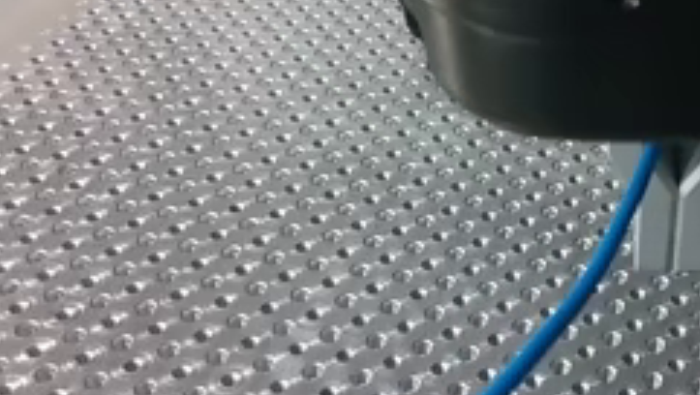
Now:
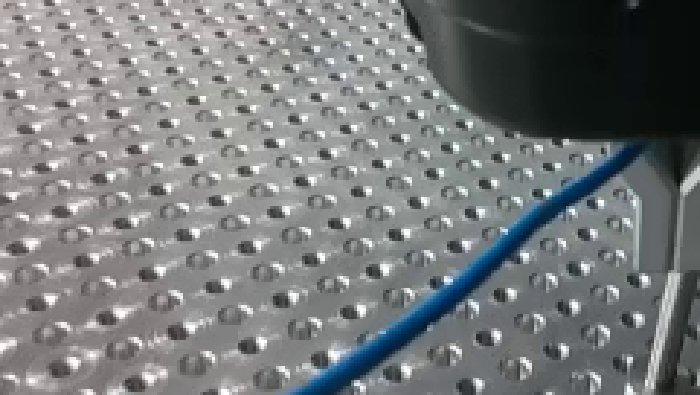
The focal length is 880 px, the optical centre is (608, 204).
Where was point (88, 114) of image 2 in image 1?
[429, 214]
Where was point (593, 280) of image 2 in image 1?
out of view
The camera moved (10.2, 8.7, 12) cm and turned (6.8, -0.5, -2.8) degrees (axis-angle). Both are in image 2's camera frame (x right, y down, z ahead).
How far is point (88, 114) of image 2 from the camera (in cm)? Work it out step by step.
Same point in image 1: (429, 214)
Lens distortion: small
Without the rotation = (429, 214) rotated by (-6.8, 0.5, 2.8) degrees = (433, 310)
Parallax in x = 433 − 88 = 345 px
Pixels from centre = 433 − 608 = -175 px
Depth = (focal length × move right − pixels from centre × move ahead) ÷ parallax = (880 × 10.2 − (-175) × 12) ÷ 345 = (8976 − (-2100)) ÷ 345 = 11076 ÷ 345 = 32.1 cm
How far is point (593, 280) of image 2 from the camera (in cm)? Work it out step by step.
Same point in image 1: out of view, so can't triangulate
Depth ≈ 28.2 cm
